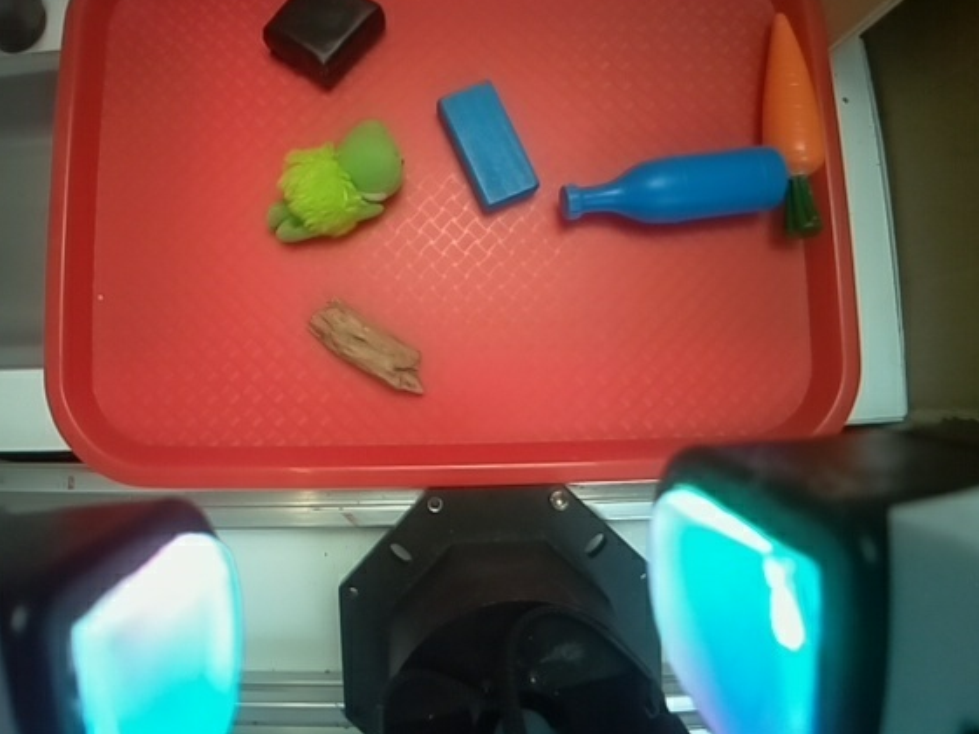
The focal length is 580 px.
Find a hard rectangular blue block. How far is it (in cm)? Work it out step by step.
Position in the image: (489, 147)
Edge pixels: (461, 92), (514, 202)
Apparent span = √((514 - 461)² + (202 - 92)²) = 122 px
Physical span ≈ 6.1 cm
Depth = focal length × physical span / apparent span = 580 × 6.1 / 122 = 29.0 cm
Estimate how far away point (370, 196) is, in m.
0.266
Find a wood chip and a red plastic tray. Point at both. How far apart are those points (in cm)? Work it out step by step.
Wood chip: at (367, 347), depth ≈ 27.3 cm
Red plastic tray: at (655, 358), depth ≈ 28.8 cm
Offset across the image ≈ 14.2 cm
Depth offset = 28.8 - 27.3 = 1.5 cm
Total distance = √(offset across the image² + depth offset²) = √(14.2² + 1.5²) = 14.3 cm
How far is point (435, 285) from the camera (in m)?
0.289
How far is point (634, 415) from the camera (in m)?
0.285
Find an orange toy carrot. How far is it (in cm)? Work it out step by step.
Position in the image: (791, 100)
Edge pixels: (763, 125), (821, 125)
Apparent span = 821 - 763 = 58 px
Physical span ≈ 2.8 cm
Depth = focal length × physical span / apparent span = 580 × 2.8 / 58 = 28.0 cm
